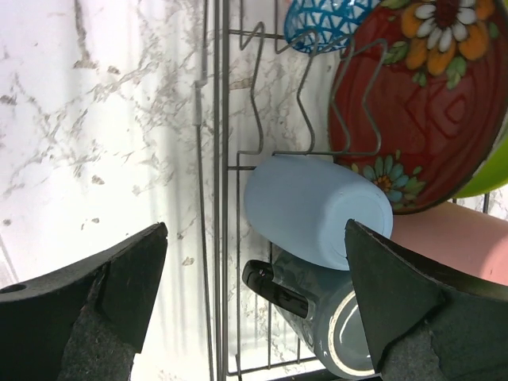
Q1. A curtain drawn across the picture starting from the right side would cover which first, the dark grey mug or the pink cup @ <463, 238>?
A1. the pink cup

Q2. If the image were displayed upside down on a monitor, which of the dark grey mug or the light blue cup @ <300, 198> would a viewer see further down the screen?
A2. the light blue cup

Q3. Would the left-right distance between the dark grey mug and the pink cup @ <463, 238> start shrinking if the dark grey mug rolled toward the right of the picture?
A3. yes

